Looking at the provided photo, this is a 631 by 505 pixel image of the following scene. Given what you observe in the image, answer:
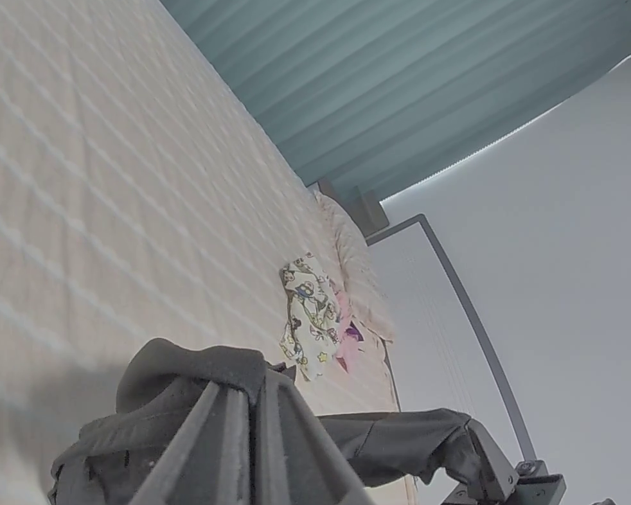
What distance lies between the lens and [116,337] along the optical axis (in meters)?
0.36

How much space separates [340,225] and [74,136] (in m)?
1.30

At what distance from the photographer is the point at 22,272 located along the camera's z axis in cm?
27.0

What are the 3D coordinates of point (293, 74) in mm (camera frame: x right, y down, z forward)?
(-91, -920, 1578)

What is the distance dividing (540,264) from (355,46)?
1.36m

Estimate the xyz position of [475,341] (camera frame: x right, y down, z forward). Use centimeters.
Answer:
(67.0, 37.7, 135.6)

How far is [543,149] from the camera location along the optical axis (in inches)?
68.74

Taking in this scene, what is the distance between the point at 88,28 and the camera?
19.94 inches

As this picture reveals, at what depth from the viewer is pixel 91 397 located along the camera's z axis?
0.975ft

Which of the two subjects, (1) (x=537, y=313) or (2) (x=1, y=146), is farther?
(1) (x=537, y=313)

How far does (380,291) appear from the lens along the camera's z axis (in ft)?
5.44

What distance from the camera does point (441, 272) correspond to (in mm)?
1643

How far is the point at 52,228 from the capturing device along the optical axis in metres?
0.32

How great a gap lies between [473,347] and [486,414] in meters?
0.28

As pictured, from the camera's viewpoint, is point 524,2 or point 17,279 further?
point 524,2

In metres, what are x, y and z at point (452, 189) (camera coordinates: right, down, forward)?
(0.831, -0.361, 1.958)

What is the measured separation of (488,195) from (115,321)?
1.91 metres

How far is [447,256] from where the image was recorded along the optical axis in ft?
5.53

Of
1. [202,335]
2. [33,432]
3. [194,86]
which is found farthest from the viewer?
[194,86]

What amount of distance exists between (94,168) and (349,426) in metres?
0.47

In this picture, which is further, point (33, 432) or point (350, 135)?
point (350, 135)

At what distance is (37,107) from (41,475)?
466 millimetres

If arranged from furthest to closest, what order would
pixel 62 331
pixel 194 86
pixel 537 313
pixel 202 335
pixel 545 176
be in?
pixel 545 176, pixel 537 313, pixel 194 86, pixel 202 335, pixel 62 331
